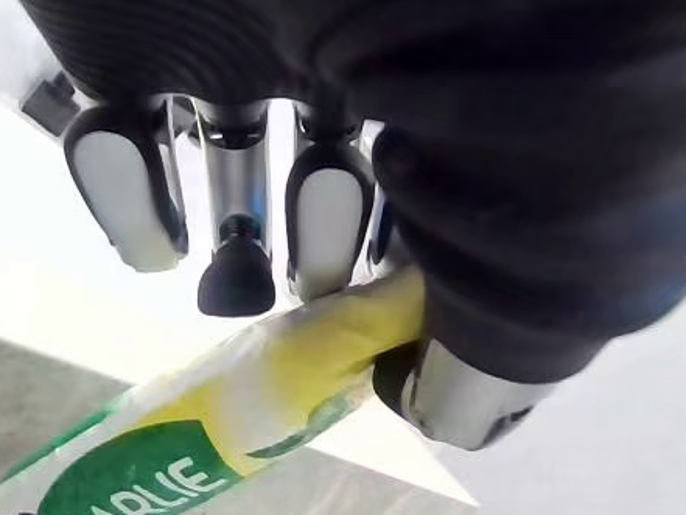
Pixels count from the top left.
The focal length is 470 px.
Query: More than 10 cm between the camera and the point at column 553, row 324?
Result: no
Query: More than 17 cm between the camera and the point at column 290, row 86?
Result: no
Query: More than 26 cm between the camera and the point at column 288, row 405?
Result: no
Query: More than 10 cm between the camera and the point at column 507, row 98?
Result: no
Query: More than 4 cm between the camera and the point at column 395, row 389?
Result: yes
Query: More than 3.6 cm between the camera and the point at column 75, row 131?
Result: yes
